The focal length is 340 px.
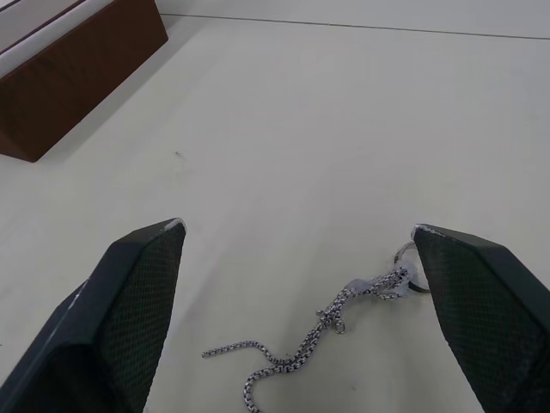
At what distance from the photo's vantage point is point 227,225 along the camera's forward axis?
0.17m

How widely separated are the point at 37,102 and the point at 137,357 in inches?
8.66

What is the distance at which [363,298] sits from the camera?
0.13 meters

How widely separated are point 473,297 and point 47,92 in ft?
0.87

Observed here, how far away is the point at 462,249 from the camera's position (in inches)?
3.02

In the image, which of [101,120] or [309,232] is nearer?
[309,232]

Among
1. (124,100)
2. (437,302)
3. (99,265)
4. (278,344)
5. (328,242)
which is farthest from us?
(124,100)

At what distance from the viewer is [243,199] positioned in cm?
17.5

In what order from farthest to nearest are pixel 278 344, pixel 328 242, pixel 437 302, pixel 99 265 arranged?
pixel 328 242
pixel 278 344
pixel 437 302
pixel 99 265

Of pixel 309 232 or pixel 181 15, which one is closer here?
pixel 309 232

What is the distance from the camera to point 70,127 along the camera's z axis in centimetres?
24.1

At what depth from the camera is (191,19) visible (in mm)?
329

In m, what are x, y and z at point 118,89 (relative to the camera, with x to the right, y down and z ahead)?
(-0.127, -0.095, 0.269)

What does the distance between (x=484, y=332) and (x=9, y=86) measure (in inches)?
10.36

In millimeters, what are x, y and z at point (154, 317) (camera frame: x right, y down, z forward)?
(-28, 26, 77)

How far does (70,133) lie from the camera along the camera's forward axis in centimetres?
24.0

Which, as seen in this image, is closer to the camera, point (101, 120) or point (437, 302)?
point (437, 302)

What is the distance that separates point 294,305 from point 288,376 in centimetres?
2.7

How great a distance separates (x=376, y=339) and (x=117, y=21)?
283mm

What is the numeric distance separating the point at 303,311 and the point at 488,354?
7.5 centimetres

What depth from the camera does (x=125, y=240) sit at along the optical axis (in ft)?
0.25

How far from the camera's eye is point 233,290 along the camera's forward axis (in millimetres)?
145

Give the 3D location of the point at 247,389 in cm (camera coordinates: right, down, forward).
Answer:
(-1.0, 6.6, 12.0)
